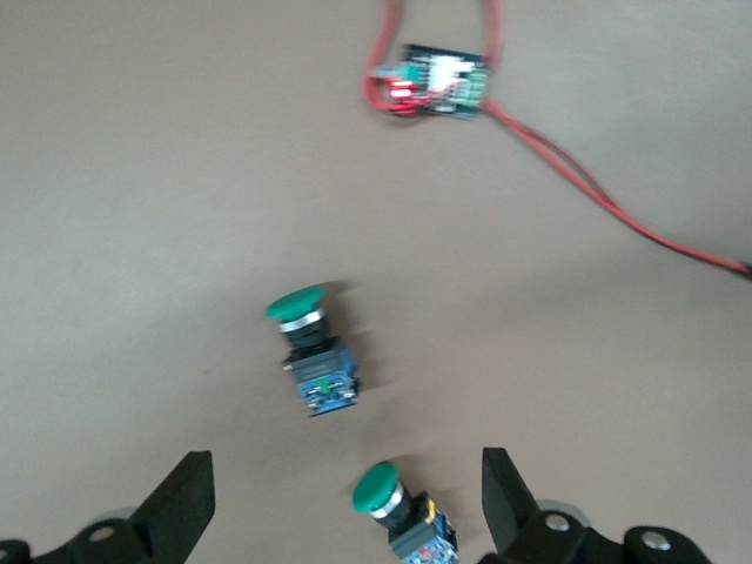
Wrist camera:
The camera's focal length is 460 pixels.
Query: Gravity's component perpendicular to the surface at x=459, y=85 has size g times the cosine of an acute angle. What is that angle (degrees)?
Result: roughly 4°
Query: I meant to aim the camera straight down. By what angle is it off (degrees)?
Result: roughly 12°
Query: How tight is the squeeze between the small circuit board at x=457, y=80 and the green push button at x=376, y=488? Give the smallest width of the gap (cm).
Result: roughly 23.4 cm
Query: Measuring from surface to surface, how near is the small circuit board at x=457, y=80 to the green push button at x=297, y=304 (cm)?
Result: roughly 12.6 cm
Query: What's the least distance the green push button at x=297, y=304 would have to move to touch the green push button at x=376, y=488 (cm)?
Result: roughly 12.3 cm
